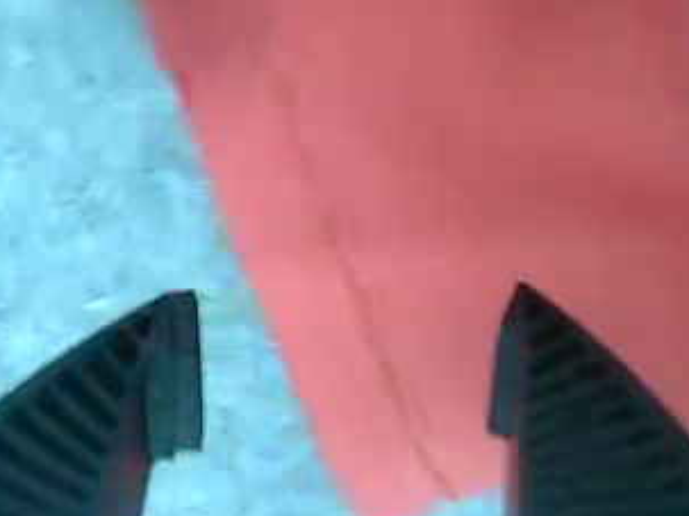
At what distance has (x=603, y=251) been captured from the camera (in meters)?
0.18

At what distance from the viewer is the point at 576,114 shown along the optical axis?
0.540 ft

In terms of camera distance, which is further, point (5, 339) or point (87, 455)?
point (5, 339)

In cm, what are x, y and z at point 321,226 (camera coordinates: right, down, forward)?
(-0.4, -0.5, 17.0)

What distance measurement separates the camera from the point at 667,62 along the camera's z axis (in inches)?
6.37

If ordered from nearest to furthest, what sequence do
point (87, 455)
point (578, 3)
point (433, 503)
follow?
point (87, 455) → point (578, 3) → point (433, 503)

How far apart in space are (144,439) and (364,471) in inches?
3.33

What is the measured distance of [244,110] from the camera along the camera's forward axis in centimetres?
15.9

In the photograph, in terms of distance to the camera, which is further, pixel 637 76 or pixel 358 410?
pixel 358 410

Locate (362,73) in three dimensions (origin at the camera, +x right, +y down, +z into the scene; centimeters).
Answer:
(0.3, -2.8, 15.8)

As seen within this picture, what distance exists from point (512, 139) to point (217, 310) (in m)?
0.06

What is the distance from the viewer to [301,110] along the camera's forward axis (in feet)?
0.52

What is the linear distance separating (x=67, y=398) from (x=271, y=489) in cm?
9.4

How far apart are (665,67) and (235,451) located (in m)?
0.10

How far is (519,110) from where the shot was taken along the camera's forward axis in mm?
163

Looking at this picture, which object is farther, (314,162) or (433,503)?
(433,503)

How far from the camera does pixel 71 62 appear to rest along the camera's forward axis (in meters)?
0.15

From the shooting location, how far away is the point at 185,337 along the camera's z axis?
0.12m

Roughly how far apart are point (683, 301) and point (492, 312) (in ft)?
0.11

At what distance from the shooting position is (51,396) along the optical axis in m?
0.11

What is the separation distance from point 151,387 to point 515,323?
0.04 m

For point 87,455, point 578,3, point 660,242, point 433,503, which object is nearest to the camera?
point 87,455

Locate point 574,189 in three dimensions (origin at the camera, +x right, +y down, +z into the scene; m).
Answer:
(0.037, -0.011, 0.171)
